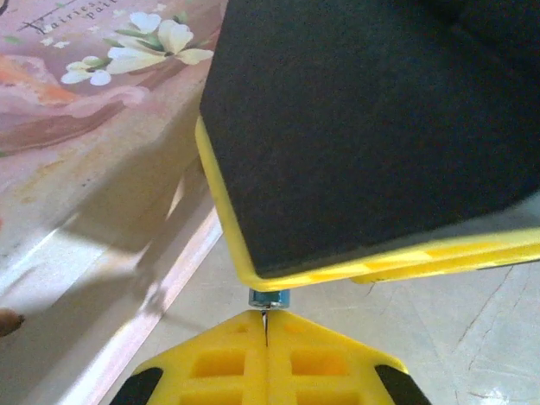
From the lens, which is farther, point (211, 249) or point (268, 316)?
point (211, 249)

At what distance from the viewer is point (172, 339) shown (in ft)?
0.424

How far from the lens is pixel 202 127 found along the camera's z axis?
0.064m

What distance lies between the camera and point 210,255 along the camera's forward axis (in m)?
0.149

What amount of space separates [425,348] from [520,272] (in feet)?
0.204

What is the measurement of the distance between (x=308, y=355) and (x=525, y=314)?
0.407ft

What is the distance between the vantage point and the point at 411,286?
0.147 m

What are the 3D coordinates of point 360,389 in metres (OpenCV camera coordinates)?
(0.016, 0.032, 0.058)

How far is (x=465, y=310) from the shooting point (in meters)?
0.143

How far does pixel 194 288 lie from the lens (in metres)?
0.140

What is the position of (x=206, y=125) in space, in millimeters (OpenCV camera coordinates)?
(-12, -14, 62)

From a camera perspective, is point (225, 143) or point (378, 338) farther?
point (378, 338)

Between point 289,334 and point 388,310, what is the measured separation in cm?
7.9

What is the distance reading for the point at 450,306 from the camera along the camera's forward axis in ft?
0.470

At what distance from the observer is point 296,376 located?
6.1 centimetres

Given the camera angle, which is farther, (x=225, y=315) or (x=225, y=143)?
(x=225, y=315)

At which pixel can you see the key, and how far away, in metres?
(264, 322), 0.083 metres
